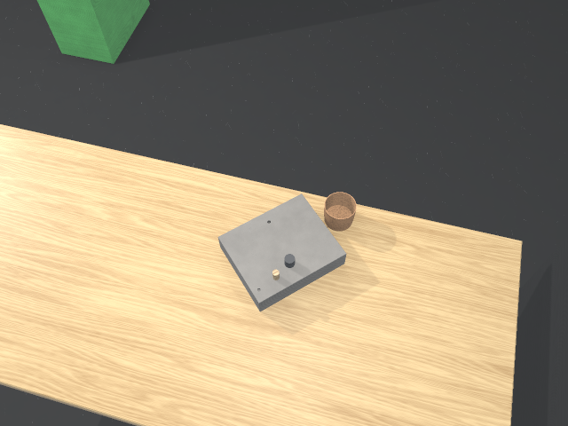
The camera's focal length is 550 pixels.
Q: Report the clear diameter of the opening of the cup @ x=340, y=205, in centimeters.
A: 5.9
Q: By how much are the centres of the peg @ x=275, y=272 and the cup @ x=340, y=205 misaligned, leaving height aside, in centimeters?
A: 18.9
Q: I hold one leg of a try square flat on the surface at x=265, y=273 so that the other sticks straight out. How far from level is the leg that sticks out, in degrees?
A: 90
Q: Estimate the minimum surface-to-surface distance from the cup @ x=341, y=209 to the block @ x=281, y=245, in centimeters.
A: 1.5
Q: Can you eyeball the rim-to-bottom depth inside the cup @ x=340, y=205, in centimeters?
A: 4.3
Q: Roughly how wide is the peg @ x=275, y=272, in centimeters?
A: 1.2
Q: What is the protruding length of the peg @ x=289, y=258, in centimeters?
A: 1.9
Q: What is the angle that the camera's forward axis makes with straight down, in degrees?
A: 31
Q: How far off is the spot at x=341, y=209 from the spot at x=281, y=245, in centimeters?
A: 15.8
